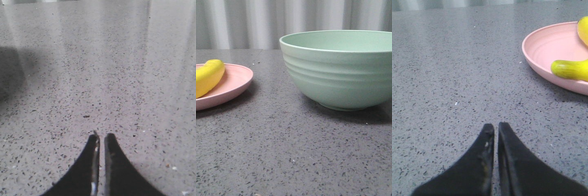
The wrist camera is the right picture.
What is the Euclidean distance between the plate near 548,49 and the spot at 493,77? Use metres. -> About 0.107 m.
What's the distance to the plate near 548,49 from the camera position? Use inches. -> About 12.0 in.
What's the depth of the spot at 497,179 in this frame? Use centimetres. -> About 15.1 cm.
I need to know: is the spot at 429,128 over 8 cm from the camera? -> Yep.
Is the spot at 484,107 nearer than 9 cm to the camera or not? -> Nope.
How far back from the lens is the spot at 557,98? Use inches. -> About 8.5 in.
